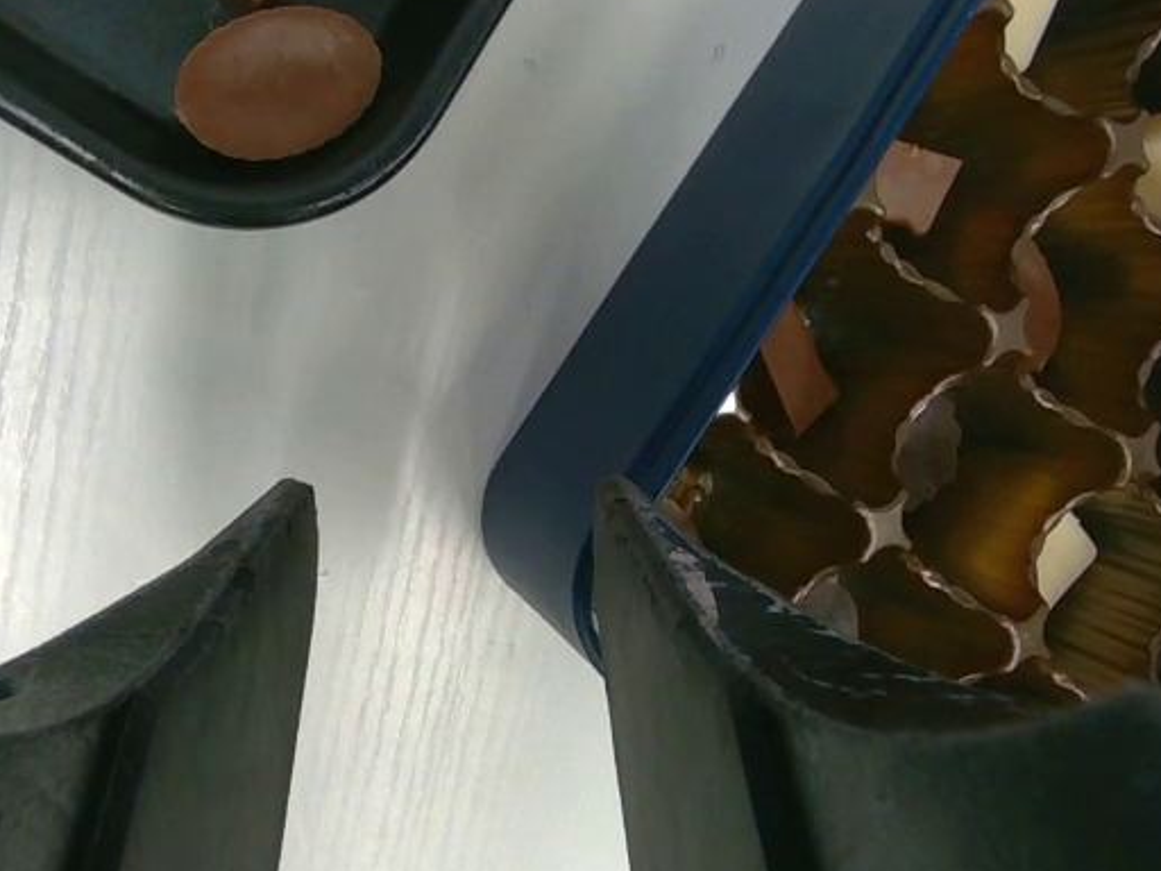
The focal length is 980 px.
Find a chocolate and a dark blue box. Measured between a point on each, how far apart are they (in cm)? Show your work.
Chocolate: pixel (280, 73), depth ≈ 16.9 cm
Dark blue box: pixel (760, 203), depth ≈ 17.3 cm
Gap in the image plane ≈ 8.7 cm
Depth gap = 17.3 - 16.9 = 0.4 cm
Total distance = √(gap in the image plane² + depth gap²) = √(8.7² + 0.4²) = 8.7 cm
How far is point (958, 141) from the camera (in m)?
0.196
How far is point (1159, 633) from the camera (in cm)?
21.1
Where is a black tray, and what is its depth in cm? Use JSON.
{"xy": [53, 21], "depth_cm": 17.3}
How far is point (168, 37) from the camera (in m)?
0.178
